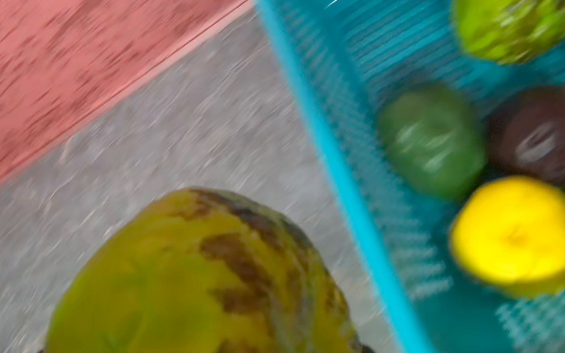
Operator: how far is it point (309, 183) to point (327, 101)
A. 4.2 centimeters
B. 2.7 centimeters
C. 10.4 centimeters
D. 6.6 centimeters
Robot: C.
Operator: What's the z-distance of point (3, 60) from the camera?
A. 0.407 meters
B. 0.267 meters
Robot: A.
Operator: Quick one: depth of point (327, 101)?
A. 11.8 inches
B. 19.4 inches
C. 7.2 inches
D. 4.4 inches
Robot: A.
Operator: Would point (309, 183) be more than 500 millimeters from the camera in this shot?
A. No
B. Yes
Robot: A.
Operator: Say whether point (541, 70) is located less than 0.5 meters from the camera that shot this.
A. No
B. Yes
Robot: B.
